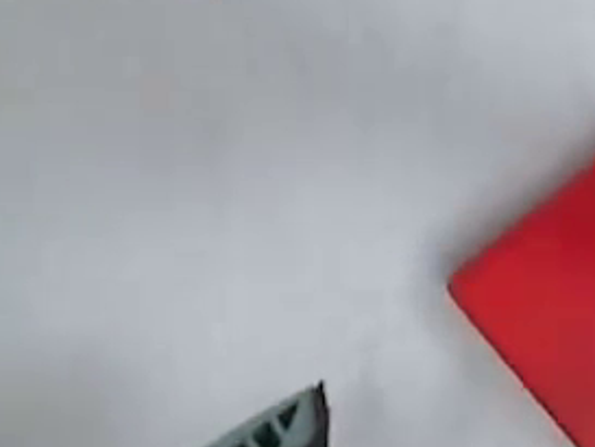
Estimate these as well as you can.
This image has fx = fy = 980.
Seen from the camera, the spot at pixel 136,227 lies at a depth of seventeen centimetres.
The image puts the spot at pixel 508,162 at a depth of sixteen centimetres.
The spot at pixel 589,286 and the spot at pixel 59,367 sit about nine centimetres from each other.
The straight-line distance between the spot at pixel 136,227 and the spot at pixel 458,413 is six centimetres.
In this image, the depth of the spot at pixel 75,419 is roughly eighteen centimetres.
